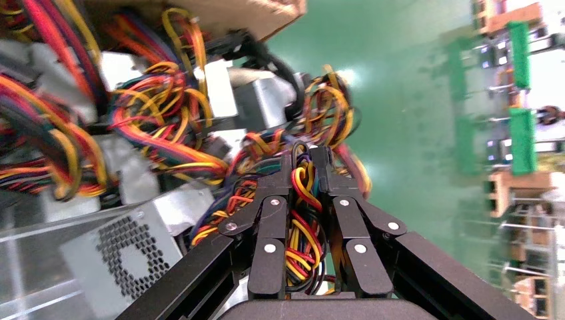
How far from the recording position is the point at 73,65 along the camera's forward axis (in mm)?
206

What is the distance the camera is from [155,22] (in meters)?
0.30

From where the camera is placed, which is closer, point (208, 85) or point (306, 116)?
point (208, 85)

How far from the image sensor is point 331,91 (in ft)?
1.22

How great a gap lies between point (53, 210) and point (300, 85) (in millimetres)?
294

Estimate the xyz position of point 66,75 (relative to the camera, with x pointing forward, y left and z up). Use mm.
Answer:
(220, 167, 67)

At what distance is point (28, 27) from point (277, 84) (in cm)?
24.8

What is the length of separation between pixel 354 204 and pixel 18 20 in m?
0.30

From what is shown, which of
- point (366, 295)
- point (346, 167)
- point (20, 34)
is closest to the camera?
point (366, 295)

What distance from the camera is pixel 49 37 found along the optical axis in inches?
7.66

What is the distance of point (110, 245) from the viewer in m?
0.27

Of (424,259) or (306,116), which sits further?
(306,116)

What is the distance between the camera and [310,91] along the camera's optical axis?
0.39m

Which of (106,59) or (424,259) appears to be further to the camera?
(106,59)

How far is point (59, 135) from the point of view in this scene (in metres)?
0.19

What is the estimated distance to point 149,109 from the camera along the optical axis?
0.25m

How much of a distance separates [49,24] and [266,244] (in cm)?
21.8

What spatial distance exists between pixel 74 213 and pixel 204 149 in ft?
0.40

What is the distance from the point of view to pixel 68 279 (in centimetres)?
32.3

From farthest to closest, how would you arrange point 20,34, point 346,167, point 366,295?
point 346,167 → point 20,34 → point 366,295

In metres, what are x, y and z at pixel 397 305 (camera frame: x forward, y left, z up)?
(0.063, -0.025, -0.031)

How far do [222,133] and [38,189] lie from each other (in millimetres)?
167

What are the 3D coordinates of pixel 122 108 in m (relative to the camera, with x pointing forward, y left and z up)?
(0.233, 0.131, 0.044)
